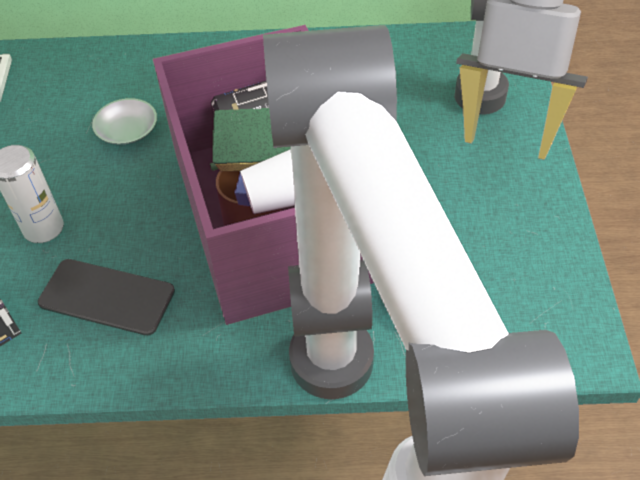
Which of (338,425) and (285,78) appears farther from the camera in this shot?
(338,425)

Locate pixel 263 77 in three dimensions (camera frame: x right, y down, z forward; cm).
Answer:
(-7.5, -21.6, 108.4)

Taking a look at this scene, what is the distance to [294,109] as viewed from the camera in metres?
0.500

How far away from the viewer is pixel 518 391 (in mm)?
419

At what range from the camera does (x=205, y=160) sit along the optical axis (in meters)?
1.137

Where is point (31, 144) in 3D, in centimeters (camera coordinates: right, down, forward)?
(-41.5, -13.7, 117.0)

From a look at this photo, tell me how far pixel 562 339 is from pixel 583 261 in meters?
0.121

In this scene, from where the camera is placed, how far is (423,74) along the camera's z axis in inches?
48.75

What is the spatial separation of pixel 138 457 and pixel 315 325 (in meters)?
0.911

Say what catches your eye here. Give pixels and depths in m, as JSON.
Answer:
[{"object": "can", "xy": [28, 195], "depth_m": 0.985}, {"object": "bowl", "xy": [124, 121], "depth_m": 1.188}]

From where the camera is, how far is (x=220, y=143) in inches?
38.54

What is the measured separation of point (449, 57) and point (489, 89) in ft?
0.420

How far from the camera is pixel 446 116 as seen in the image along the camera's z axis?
118.1 centimetres

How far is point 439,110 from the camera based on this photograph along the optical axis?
3.902 feet

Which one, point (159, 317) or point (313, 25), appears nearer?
point (159, 317)

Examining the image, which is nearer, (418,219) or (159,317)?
(418,219)

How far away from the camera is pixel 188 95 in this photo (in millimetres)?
1067

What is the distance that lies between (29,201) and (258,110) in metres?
0.301
